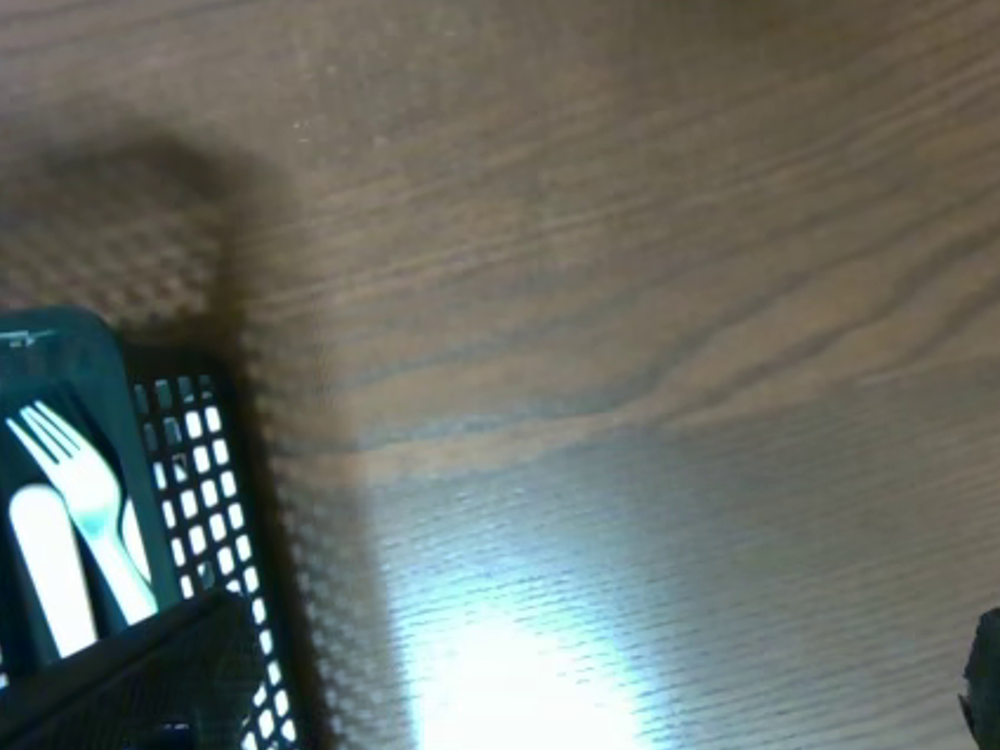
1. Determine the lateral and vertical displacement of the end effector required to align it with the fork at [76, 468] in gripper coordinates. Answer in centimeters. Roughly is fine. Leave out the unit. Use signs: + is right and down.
[-21, 8]
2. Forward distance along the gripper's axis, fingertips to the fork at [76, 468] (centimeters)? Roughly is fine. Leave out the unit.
18
